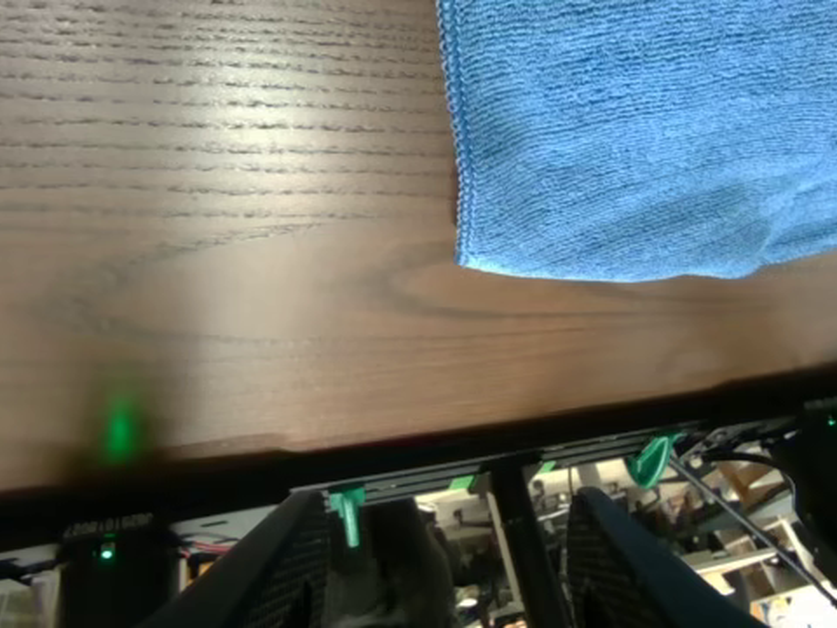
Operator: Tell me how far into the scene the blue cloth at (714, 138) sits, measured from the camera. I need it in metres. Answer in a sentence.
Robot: I'd estimate 0.195 m.
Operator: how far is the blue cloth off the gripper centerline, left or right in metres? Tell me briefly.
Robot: Just about 0.096 m to the right.
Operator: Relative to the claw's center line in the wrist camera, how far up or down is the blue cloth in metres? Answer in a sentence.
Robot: Move 0.041 m up.
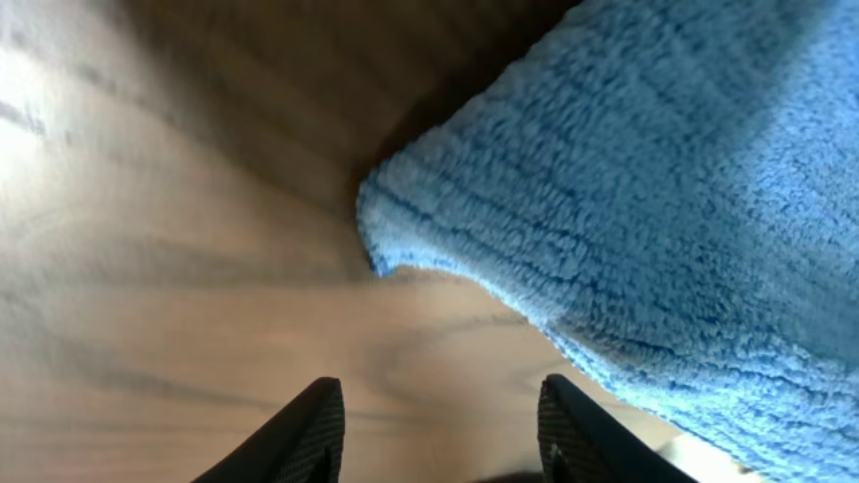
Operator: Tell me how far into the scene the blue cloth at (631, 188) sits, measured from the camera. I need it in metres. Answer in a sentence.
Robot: I'd estimate 0.084 m.
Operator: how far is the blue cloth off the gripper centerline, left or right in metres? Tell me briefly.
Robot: Just about 0.039 m to the right.
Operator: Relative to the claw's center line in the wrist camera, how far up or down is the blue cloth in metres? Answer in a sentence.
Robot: Move 0.045 m up.
